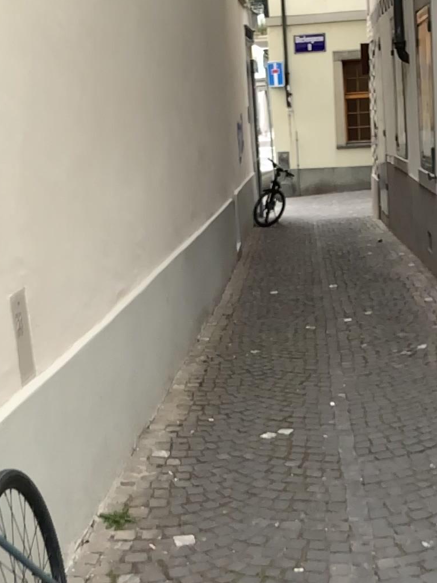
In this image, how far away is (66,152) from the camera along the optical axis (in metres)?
3.66

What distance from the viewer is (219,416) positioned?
4863mm

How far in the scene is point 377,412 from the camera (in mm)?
4753

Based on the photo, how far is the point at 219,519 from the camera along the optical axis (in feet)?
11.7

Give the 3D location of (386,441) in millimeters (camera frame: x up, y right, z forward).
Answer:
(-722, 805, 4323)

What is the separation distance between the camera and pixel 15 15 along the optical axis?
10.3 ft

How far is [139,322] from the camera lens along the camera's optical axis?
4.58 meters

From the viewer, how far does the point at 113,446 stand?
13.3 feet

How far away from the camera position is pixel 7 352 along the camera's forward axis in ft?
9.43

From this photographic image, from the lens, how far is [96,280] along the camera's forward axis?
397 cm
